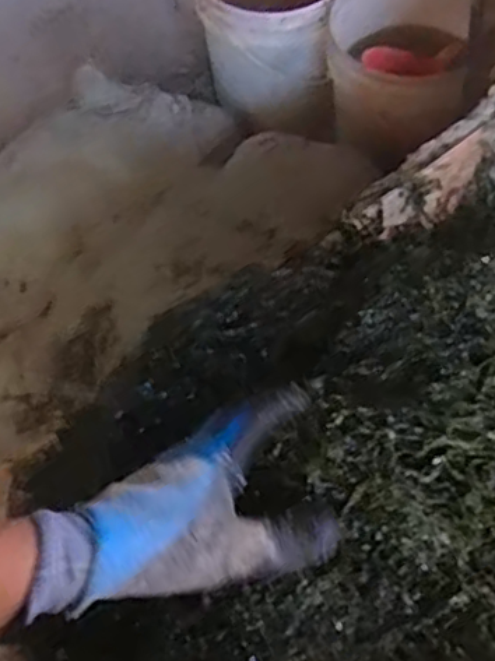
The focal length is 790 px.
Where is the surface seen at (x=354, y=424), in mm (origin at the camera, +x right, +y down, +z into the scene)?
(69, 60, 513)

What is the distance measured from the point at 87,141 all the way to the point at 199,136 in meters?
0.213

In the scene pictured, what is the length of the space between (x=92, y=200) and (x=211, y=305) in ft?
2.749

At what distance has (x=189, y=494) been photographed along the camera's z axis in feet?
1.431

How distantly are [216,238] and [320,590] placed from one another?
738mm

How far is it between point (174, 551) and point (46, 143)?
1.219 m

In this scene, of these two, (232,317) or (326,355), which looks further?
(232,317)

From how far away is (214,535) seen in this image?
0.420 metres

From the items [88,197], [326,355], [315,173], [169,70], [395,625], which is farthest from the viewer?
[169,70]

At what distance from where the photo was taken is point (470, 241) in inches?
27.93

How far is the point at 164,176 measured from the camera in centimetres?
138.2

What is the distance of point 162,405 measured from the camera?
600 mm

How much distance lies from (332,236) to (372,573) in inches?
13.55

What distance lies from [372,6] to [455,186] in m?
0.811

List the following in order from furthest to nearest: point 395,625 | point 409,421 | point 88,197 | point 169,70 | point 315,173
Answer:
point 169,70
point 88,197
point 315,173
point 409,421
point 395,625

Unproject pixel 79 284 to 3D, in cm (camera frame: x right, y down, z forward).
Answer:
(-29.5, -8.1, 137.1)

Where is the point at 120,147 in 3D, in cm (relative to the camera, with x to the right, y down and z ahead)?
(-23.6, -34.2, 145.8)

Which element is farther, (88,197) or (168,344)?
(88,197)

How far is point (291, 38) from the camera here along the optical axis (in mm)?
1442

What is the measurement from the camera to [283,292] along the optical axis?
25.56 inches

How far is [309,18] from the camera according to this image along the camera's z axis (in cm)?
139.2

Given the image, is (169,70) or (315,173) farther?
(169,70)

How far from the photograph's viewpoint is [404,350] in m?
0.554
